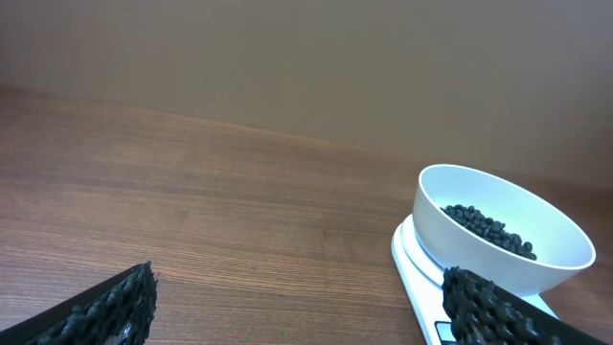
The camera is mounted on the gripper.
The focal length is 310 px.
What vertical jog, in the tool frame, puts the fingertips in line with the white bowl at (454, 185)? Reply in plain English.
In the gripper's own frame, the vertical correction needed to align with the white bowl at (454, 185) is 113 millimeters down.
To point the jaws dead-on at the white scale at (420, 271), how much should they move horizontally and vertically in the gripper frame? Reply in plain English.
It's 118 millimeters to the right and 162 millimeters down.
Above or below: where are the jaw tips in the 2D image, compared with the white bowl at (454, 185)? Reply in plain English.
In the 2D image, the jaw tips are below the white bowl at (454, 185).
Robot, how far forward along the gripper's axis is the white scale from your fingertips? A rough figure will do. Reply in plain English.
Close to 174 millimeters.
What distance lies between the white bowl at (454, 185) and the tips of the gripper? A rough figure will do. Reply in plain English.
Around 349 millimeters, I'd say.
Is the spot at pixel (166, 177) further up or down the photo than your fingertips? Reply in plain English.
In the photo, the spot at pixel (166, 177) appears further up.
